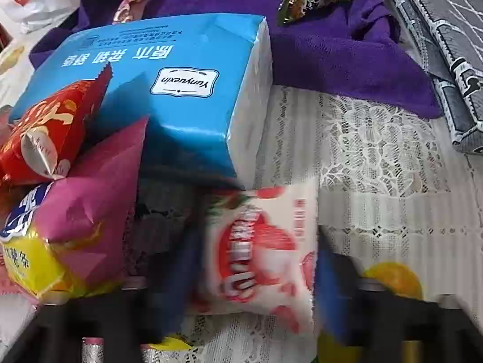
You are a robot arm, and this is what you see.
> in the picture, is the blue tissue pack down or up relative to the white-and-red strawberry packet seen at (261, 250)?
up
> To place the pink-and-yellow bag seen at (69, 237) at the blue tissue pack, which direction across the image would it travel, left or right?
right
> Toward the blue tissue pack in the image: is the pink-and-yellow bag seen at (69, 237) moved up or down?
up
